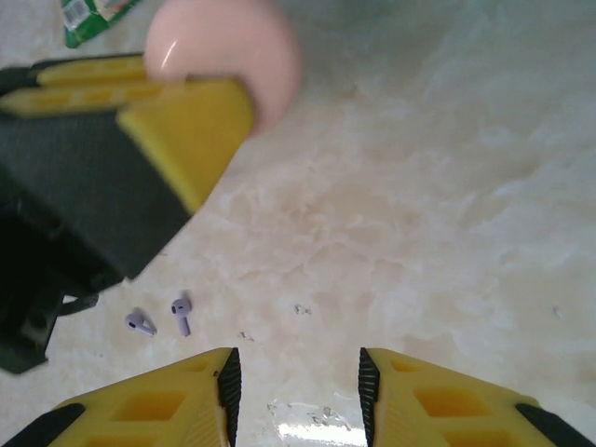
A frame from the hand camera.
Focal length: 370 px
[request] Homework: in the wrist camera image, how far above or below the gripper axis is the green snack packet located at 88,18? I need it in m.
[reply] 0.103 m up
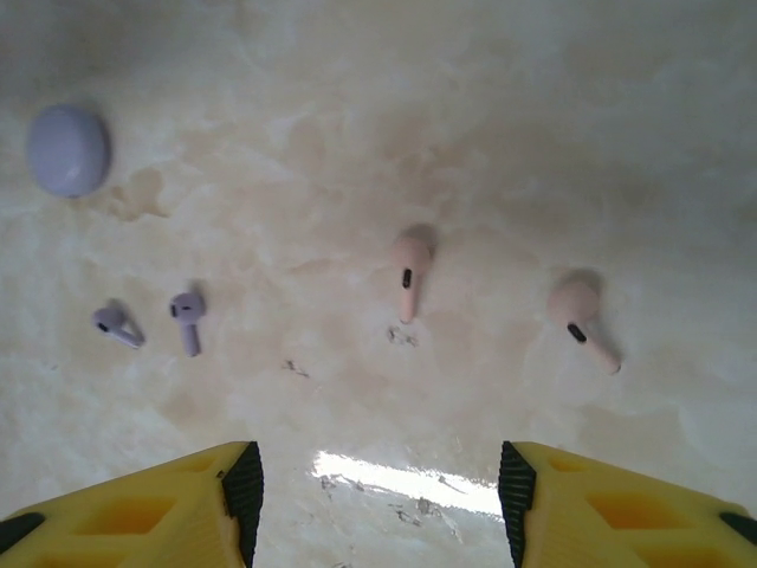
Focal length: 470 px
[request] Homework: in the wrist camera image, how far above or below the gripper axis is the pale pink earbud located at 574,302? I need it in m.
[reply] 0.002 m up
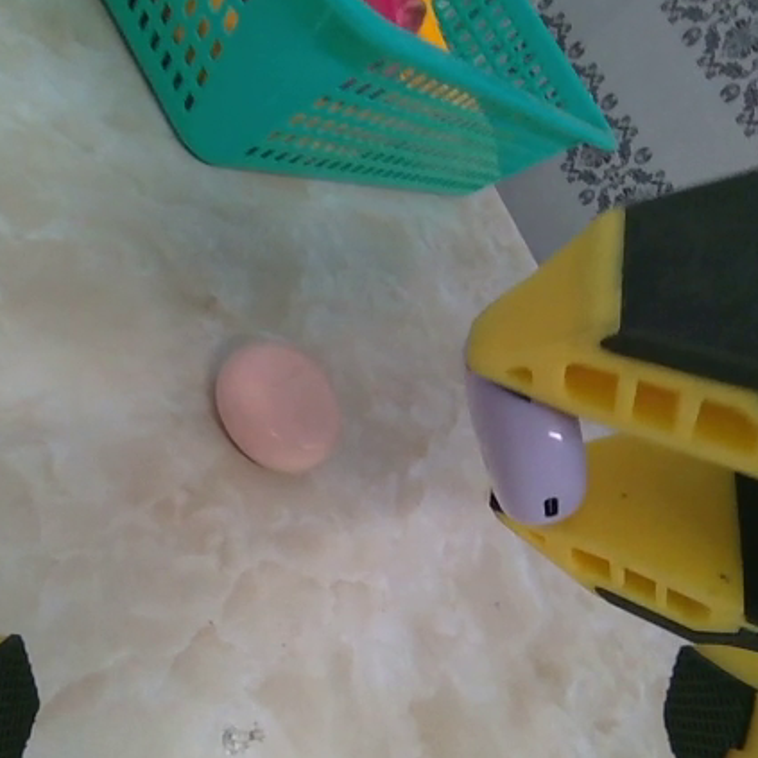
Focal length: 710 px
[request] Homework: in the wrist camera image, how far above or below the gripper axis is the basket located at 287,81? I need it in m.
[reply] 0.070 m up
